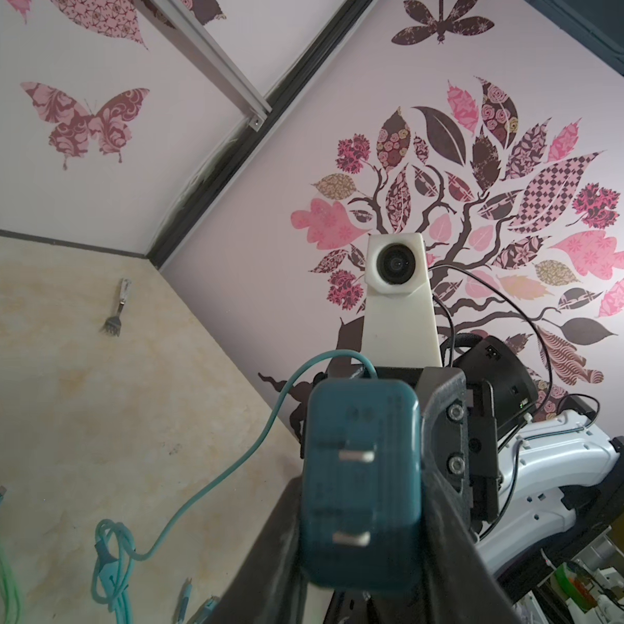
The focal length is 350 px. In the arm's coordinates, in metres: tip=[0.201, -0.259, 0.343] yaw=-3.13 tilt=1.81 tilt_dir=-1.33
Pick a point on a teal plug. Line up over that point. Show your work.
Teal plug: pixel (361, 427)
Going straight down, the gripper lands: below the image
Gap right in the image ~ -0.015 m
Gap up in the image ~ -0.009 m (measured parallel to the ground, though from here the point appears above the landing spot)
Image right, in the arm's axes = (cos(yaw), sin(yaw)) = (cos(-3.13), sin(-3.13)) = (-1.000, -0.012)
Image up, in the arm's axes = (-sin(yaw), cos(yaw)) = (0.012, -1.000)
Move = gap right * image right + gap up * image up = -0.015 * (-1.000, -0.012) + (-0.009) * (0.012, -1.000) = (0.015, 0.009) m
Target = tip + move = (0.201, -0.259) + (0.015, 0.009) = (0.216, -0.250) m
Length of the move = sqrt(0.015**2 + 0.009**2) = 0.017 m
Already lined up (within 0.02 m)? 0.017 < 0.02, so yes
